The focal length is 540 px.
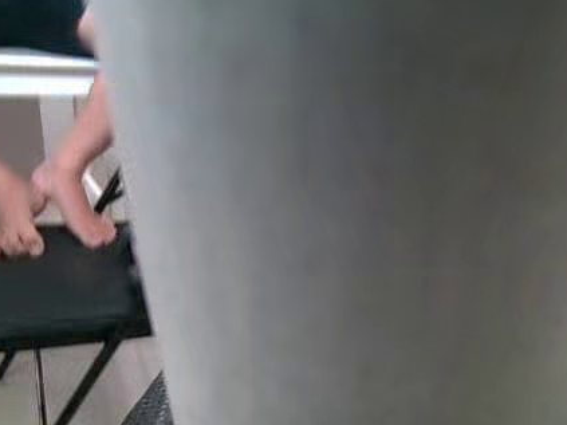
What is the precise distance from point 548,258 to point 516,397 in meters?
0.015

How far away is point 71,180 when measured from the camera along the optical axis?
103.1cm

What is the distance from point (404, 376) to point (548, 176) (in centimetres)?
2.3

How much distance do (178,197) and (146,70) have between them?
12 millimetres

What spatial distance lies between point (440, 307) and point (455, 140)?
0.015 metres

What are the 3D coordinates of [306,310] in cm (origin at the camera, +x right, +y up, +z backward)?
(0.2, -0.9, -5.1)

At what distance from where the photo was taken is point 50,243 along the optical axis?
1012 mm

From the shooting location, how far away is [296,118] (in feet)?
0.150

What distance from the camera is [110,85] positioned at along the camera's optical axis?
2.16 inches

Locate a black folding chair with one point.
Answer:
(47, 296)

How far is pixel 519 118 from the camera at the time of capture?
43 mm

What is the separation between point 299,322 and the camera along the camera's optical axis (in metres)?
0.052

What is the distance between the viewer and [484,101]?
0.043 m

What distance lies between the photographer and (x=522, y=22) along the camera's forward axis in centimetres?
4.1

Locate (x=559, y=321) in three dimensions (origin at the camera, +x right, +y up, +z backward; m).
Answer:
(0.025, -0.010, -0.049)
